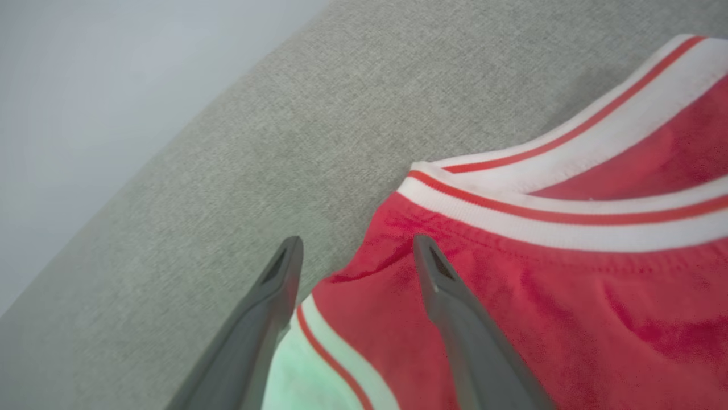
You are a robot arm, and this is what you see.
How far does the camera sit from the point at [603, 61]? I'd say 144 mm.
How far does the camera sit from the point at [210, 147]? I'd say 195 mm.
How far does the camera sit from the point at [558, 93]? I'd say 145 mm.
How far does the camera sit from the point at [54, 352]? I'd say 186 mm.
